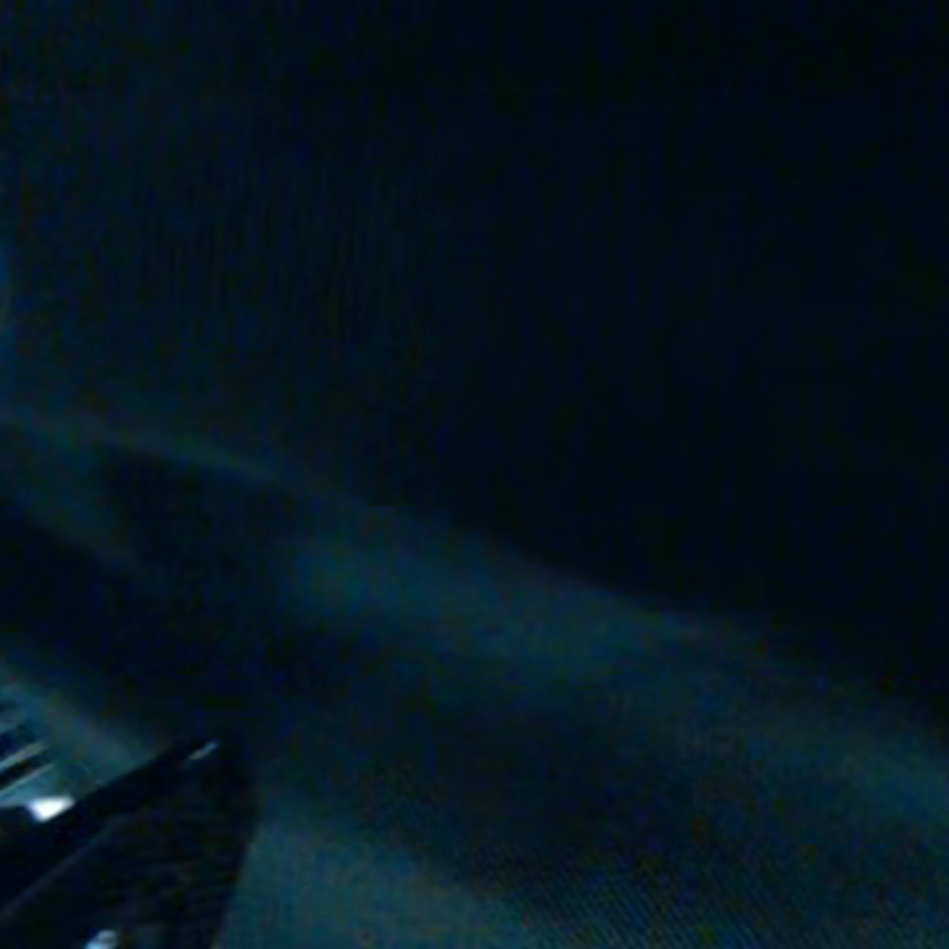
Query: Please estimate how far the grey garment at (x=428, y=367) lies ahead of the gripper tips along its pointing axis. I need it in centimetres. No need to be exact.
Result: 4 cm forward.
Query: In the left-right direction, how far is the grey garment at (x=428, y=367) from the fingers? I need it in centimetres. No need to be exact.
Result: I'd say 2 cm to the left.
